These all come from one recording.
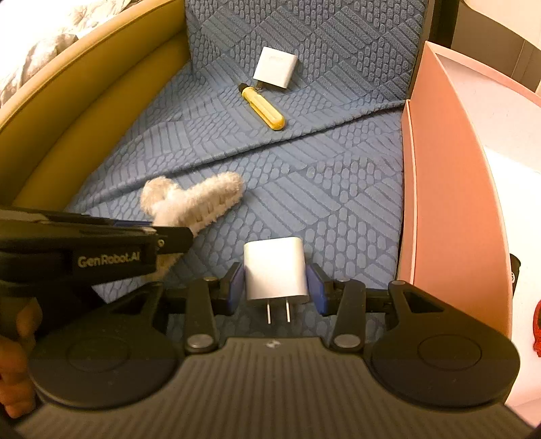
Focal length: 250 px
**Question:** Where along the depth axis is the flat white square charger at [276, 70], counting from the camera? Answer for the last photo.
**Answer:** I'd estimate 27.3 centimeters.

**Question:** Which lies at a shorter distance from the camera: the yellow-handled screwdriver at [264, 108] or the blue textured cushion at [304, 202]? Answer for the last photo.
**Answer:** The closer one is the blue textured cushion.

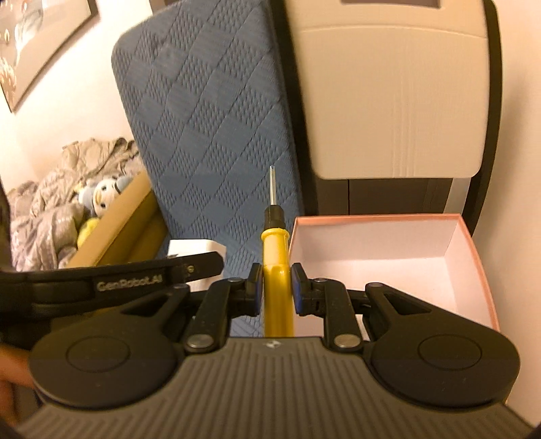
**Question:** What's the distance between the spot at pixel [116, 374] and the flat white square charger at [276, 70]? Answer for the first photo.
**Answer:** I get 32.3 centimeters.

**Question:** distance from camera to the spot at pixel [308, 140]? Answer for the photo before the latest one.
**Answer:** The spot at pixel [308, 140] sits about 25.8 centimeters away.

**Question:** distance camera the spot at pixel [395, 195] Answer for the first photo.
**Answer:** 20.9 centimeters.

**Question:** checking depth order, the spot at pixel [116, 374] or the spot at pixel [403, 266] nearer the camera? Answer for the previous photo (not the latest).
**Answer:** The spot at pixel [116, 374], by the look of it.

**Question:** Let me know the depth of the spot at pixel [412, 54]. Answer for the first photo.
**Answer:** Around 21.6 centimeters.

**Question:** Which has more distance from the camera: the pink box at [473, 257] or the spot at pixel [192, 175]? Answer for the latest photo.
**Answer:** That would be the spot at pixel [192, 175].

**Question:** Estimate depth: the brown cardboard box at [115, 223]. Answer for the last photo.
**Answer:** 43.7 centimeters.

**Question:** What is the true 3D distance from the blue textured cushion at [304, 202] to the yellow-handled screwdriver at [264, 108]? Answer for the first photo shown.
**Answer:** 13.6 centimeters or so.

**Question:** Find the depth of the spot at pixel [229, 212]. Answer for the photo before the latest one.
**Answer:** Close to 20.3 centimeters.

